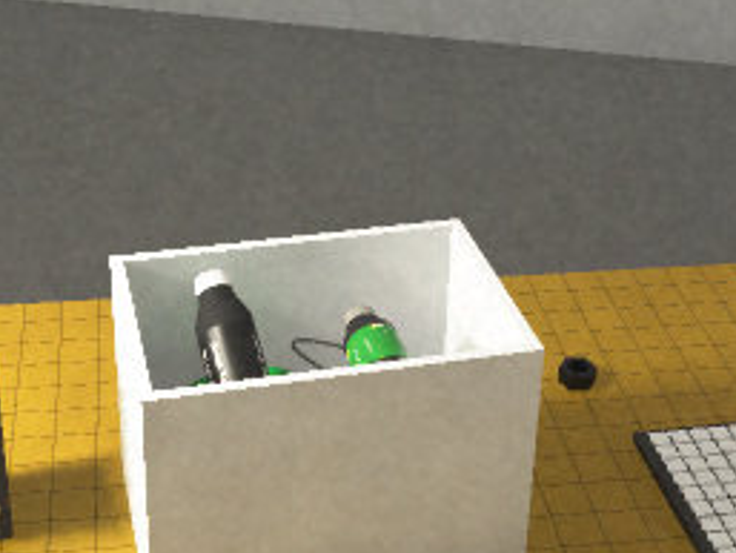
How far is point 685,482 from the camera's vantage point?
130.2 centimetres

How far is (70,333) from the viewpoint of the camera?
149.4 cm

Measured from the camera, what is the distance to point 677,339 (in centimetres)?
151.9

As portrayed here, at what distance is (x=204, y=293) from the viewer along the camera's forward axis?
1.163 m

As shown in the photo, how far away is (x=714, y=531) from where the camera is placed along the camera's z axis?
125.3 cm

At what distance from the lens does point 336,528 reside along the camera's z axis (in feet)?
3.753

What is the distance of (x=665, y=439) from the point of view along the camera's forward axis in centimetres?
135.2

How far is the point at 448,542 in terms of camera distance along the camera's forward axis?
46.52 inches

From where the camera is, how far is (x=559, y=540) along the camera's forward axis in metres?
1.260
